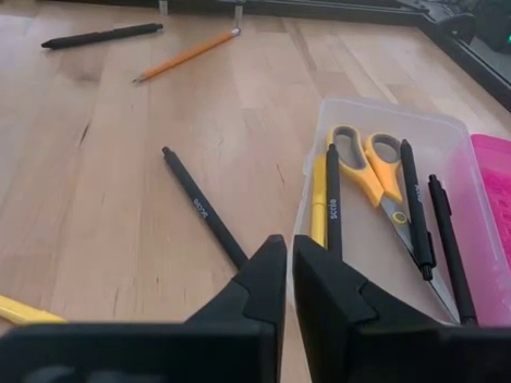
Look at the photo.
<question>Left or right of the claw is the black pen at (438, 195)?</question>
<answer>right</answer>
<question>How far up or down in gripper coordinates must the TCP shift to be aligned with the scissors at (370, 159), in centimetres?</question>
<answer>2.4 down</answer>
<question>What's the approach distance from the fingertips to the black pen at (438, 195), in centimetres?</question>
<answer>17.4</answer>
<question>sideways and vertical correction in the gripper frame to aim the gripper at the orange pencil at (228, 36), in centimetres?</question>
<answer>5.1 left, then 8.9 up</answer>
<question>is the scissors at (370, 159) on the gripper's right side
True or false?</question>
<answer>True</answer>
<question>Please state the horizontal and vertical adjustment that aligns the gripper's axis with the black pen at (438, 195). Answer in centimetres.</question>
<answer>13.7 right, then 4.6 down</answer>
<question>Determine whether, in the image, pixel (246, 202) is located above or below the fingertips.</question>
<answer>Above</answer>
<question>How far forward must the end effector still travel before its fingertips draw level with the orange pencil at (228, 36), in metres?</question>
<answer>0.411</answer>
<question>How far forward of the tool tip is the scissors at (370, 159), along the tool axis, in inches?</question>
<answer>8.0</answer>
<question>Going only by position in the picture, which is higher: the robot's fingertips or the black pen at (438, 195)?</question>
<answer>The black pen at (438, 195)</answer>
